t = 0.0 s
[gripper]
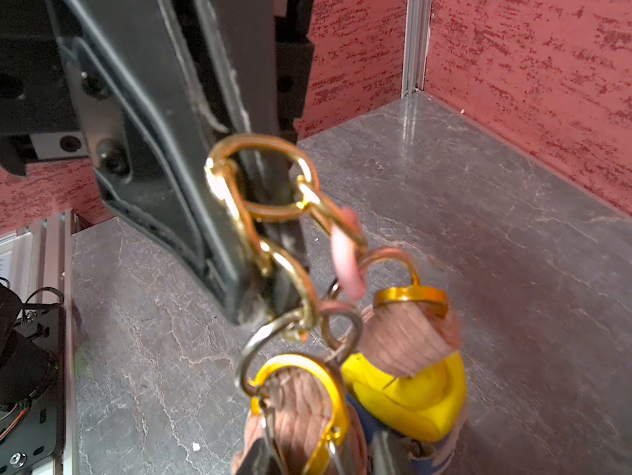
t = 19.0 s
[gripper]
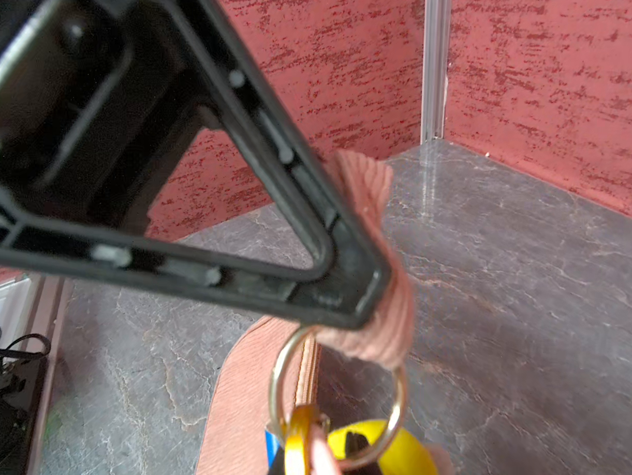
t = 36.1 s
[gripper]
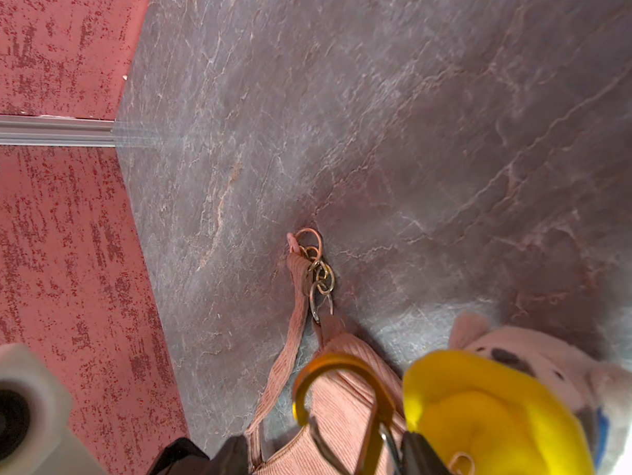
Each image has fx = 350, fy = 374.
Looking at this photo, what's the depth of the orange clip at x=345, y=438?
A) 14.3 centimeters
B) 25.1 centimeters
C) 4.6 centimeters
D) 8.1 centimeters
B) 25.1 centimeters

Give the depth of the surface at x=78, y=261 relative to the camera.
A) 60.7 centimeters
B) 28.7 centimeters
A) 60.7 centimeters

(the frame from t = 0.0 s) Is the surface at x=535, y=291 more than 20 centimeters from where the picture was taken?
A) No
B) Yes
B) Yes

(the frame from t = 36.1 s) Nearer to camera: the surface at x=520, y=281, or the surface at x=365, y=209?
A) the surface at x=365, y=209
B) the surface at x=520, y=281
B) the surface at x=520, y=281

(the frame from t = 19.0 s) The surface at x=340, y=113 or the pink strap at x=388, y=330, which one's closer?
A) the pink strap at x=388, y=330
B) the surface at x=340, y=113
A) the pink strap at x=388, y=330

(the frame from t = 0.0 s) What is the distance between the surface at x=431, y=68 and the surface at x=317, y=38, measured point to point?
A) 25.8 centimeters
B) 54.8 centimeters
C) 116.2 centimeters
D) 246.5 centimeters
A) 25.8 centimeters

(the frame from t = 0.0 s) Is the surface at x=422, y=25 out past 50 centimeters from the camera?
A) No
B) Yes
B) Yes

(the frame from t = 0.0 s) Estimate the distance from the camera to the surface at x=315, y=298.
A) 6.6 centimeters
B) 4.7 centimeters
A) 6.6 centimeters

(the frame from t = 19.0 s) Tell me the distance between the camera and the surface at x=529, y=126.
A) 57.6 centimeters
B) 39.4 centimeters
A) 57.6 centimeters

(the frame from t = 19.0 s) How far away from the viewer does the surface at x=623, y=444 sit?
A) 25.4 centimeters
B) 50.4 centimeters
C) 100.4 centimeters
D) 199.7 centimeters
A) 25.4 centimeters

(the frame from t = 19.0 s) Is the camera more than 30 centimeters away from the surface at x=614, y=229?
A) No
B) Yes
B) Yes

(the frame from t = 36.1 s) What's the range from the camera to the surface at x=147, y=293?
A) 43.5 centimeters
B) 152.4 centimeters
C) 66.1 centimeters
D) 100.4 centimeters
C) 66.1 centimeters

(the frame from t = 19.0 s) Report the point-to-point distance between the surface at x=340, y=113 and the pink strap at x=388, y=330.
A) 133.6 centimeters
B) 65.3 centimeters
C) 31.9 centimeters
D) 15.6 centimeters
B) 65.3 centimeters

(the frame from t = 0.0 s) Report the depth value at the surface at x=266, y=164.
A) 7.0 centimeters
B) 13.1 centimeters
A) 7.0 centimeters

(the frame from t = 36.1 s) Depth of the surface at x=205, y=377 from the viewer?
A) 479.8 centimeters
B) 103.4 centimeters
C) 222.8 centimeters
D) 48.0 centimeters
D) 48.0 centimeters

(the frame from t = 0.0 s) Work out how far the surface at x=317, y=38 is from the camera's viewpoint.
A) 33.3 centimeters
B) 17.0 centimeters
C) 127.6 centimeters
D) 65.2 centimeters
D) 65.2 centimeters

